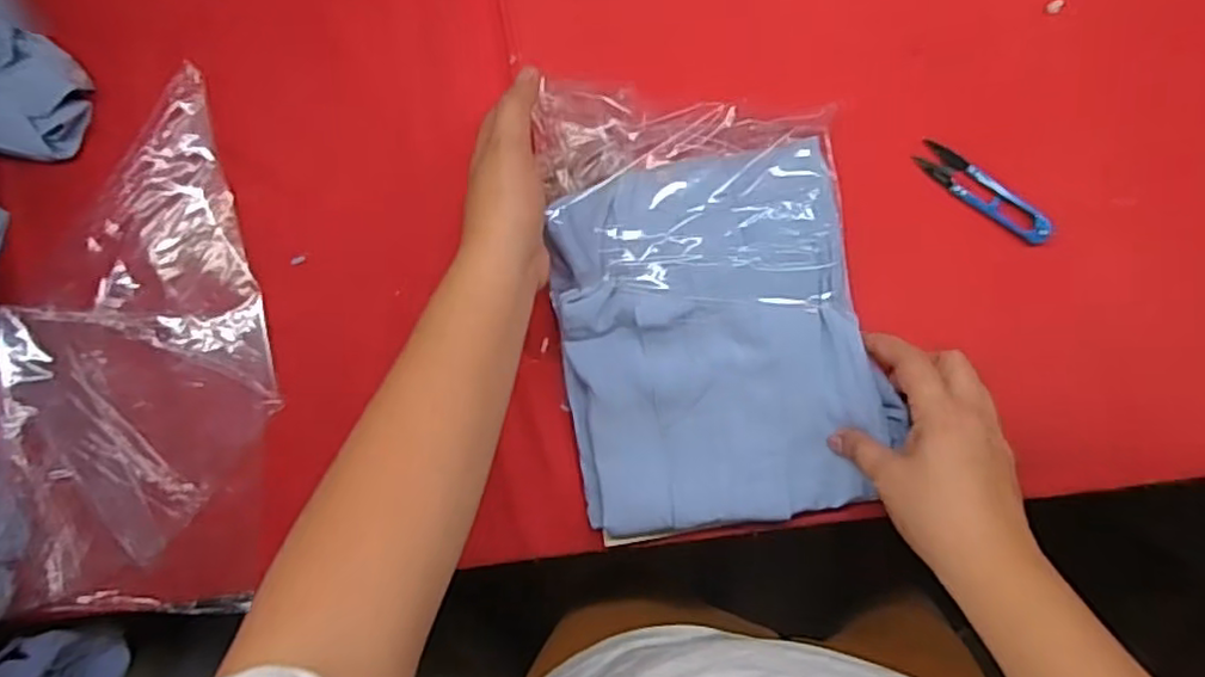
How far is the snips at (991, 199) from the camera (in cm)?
52.6
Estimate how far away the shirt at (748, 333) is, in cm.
51.6
